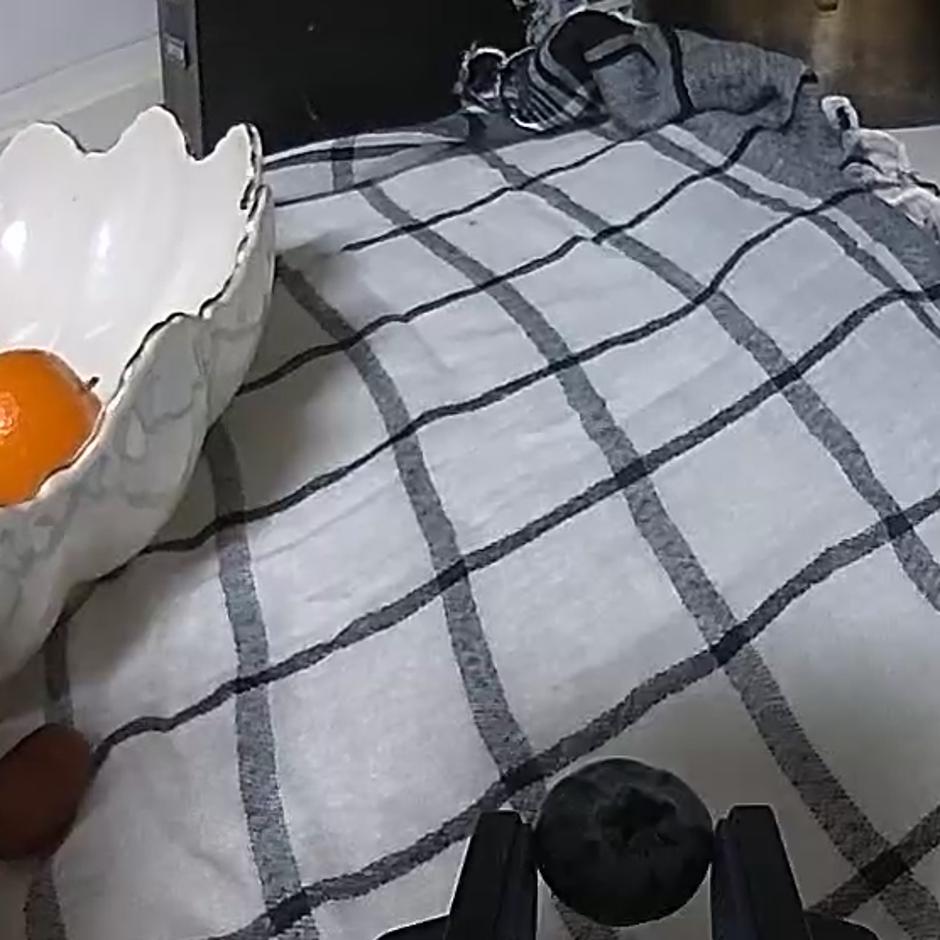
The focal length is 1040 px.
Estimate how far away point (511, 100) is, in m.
0.42
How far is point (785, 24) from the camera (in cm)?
39.4
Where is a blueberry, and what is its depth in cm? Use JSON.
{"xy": [624, 837], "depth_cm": 11.6}
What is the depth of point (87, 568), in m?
0.21
